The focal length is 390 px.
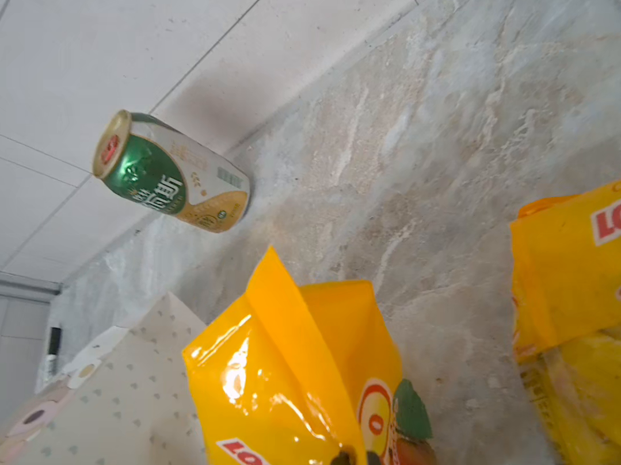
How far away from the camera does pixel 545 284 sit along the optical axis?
5.34 inches

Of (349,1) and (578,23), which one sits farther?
(349,1)

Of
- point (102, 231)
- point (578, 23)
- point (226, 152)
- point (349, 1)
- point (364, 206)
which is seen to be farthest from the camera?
point (102, 231)

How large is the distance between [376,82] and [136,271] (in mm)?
368

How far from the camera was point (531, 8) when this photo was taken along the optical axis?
23.2cm

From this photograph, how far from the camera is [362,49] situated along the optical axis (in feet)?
1.121

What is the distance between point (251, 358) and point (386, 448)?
42 millimetres

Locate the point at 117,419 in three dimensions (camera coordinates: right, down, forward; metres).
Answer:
(-0.092, 0.086, 0.196)

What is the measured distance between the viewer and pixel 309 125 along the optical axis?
0.352 m

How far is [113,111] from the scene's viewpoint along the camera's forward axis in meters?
0.417

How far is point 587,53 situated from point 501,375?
0.170 meters

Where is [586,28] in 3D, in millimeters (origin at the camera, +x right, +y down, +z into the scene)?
(154, -106, 205)

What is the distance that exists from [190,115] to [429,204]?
282 mm

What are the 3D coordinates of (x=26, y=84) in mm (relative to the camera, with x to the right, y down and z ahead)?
(-250, -124, 388)

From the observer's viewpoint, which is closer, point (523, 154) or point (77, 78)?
point (523, 154)

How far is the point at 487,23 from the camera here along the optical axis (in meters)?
0.252

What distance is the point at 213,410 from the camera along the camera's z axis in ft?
0.364

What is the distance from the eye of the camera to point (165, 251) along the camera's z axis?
1.543 ft

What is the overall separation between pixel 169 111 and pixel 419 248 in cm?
30.1

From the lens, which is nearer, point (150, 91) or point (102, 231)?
point (150, 91)

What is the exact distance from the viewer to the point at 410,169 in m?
0.261

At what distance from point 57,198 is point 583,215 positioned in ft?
1.883

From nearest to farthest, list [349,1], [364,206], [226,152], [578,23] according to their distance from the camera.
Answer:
[578,23], [364,206], [349,1], [226,152]
